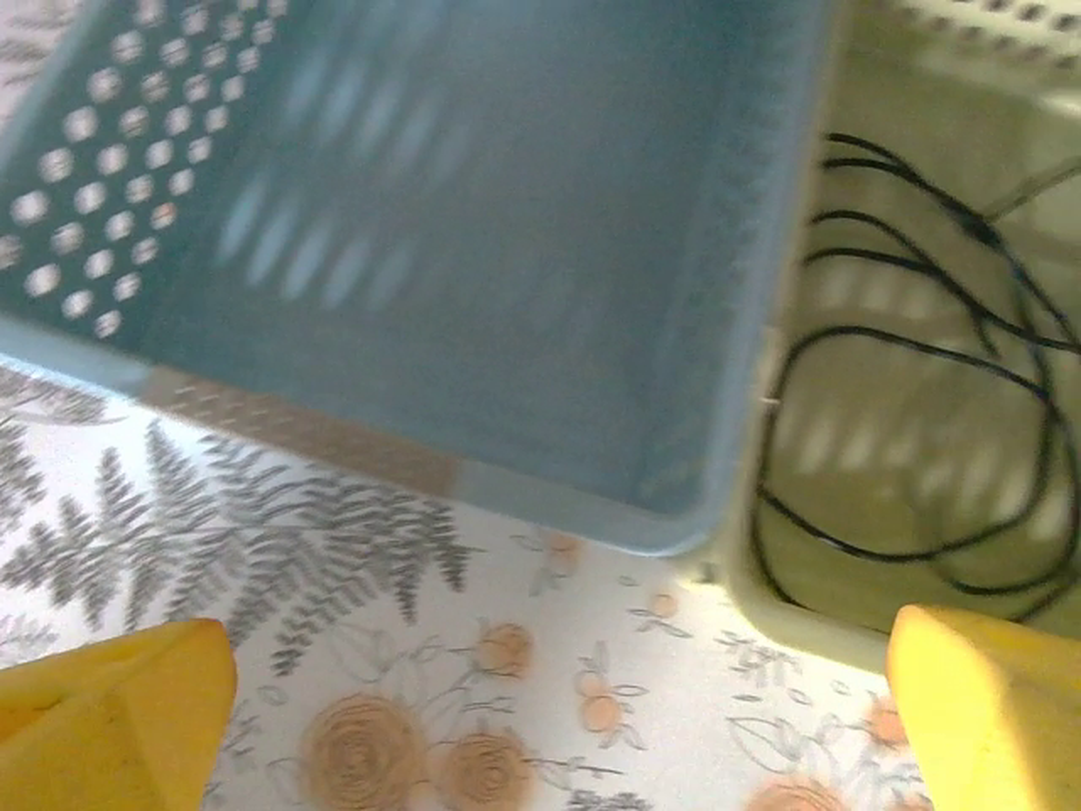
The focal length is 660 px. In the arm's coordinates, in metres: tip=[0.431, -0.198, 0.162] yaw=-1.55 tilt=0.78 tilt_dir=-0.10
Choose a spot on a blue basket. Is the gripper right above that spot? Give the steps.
Blue basket: pixel (436, 245)
Where the gripper would land: (509, 635)
Gap right in the picture ≈ -0.030 m
Gap up in the picture ≈ 0.148 m
Picture right, in the arm's axes = (cos(yaw), sin(yaw)) = (cos(-1.55), sin(-1.55)) = (0.021, -1.000)
Picture up, in the arm's axes = (-sin(yaw), cos(yaw)) = (1.000, 0.021)
Move = gap right × picture right + gap up × picture up = -0.030 × (0.021, -1.000) + 0.148 × (1.000, 0.021) = (0.147, 0.033) m
New position = tip + move = (0.431, -0.198) + (0.147, 0.033) = (0.578, -0.165) m
Distance to move = √(0.147² + 0.033²) = 0.151 m
Lined up (within 0.02 m)? 0.151 ≥ 0.02, so no
